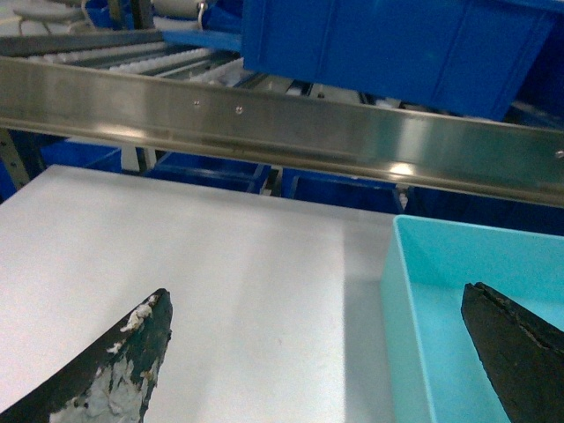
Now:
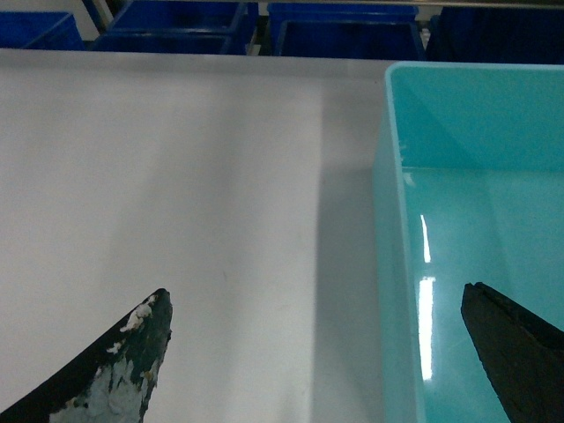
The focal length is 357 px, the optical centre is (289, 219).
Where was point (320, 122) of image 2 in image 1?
[342, 247]
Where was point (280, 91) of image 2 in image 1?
[313, 223]
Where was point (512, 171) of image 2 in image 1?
hidden
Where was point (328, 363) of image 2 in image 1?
[355, 409]
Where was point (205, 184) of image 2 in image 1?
[263, 279]
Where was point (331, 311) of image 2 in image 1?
[356, 373]
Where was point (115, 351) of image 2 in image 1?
on the gripper
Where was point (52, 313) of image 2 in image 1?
hidden
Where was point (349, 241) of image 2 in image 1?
[366, 328]
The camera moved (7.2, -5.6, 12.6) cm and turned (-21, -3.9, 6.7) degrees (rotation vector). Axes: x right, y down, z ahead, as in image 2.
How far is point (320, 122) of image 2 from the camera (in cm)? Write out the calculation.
In image 1: (342, 247)
Lens distortion: small
Without the rotation = (342, 247) rotated by (21, 3.9, -6.7) degrees = (365, 104)
Shift in x = 365 - 320 = 45 px
Pixels from centre = 365 - 289 = 76 px
Depth = (focal length · move right - pixels from centre · move ahead) / shift = (357 · 7.2 - 76 · 12.6) / 45 = (2570.4 - 957.6) / 45 = 1612.8 / 45 = 35.8 cm
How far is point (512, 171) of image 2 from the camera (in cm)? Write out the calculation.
In image 1: hidden, so can't triangulate
Depth ≈ 30.1 cm
